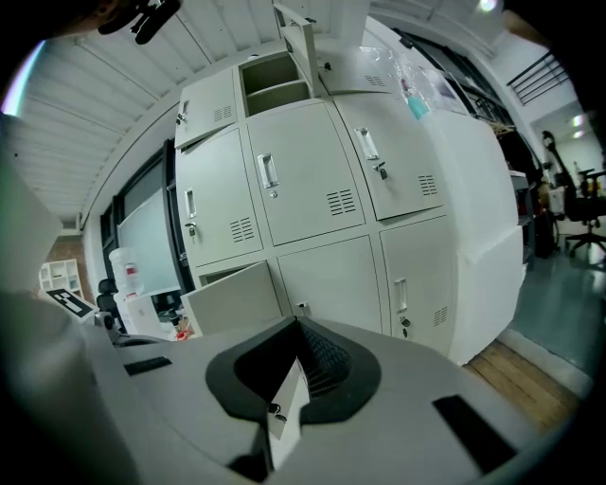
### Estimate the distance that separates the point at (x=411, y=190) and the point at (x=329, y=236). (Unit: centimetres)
27.7

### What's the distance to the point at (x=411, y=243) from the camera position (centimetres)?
34.7

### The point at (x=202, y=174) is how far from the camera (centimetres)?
39.7

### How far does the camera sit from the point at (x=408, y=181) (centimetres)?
33.3

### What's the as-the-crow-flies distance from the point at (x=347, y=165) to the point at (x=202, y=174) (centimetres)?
46.0

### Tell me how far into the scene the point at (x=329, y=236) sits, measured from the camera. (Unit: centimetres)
37.2

